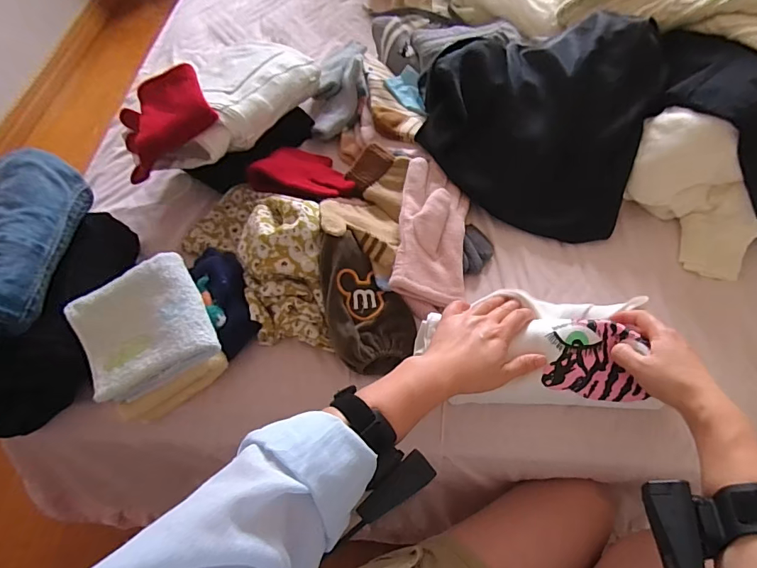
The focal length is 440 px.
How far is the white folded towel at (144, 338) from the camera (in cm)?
44.9
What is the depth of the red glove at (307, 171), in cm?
58.1
